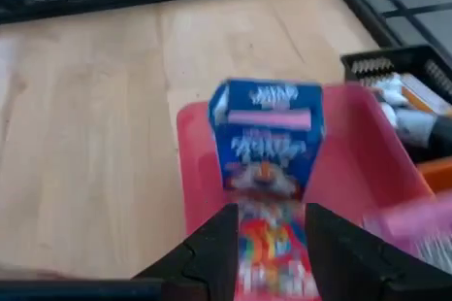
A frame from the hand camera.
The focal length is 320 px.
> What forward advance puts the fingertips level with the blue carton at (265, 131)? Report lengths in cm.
10.8 cm forward.
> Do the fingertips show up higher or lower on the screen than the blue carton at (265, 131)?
The fingertips are lower in the picture.
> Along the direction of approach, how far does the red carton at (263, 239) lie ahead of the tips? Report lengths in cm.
Around 8.7 cm forward.
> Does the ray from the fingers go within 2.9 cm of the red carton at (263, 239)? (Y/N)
N
